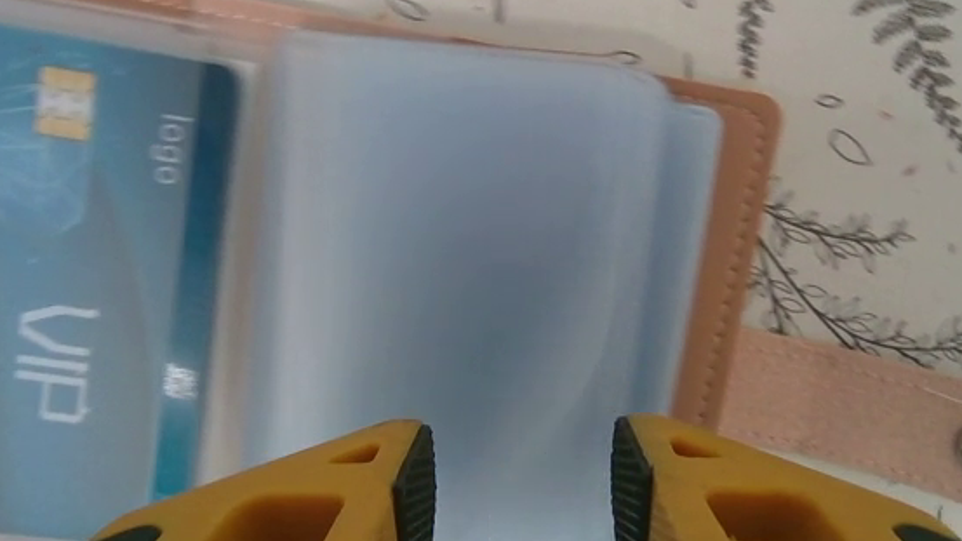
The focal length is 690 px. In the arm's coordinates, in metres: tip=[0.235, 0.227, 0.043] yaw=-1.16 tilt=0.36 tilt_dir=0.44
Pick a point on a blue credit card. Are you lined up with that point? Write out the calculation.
Blue credit card: pixel (98, 143)
Spot straight below the gripper: (525, 388)
Gap right in the picture ≈ -0.069 m
Gap up in the picture ≈ 0.042 m
Picture right, in the arm's axes = (cos(yaw), sin(yaw)) = (cos(-1.16), sin(-1.16)) = (0.399, -0.917)
Picture up, in the arm's axes = (-sin(yaw), cos(yaw)) = (0.917, 0.399)
Move = gap right * picture right + gap up * picture up = -0.069 * (0.399, -0.917) + 0.042 * (0.917, 0.399) = (0.011, 0.080) m
New position = tip + move = (0.235, 0.227) + (0.011, 0.080) = (0.246, 0.307) m
Distance to move = sqrt(0.011^2 + 0.080^2) = 0.081 m
Lined up (within 0.02 m)? 0.081 >= 0.02, so no
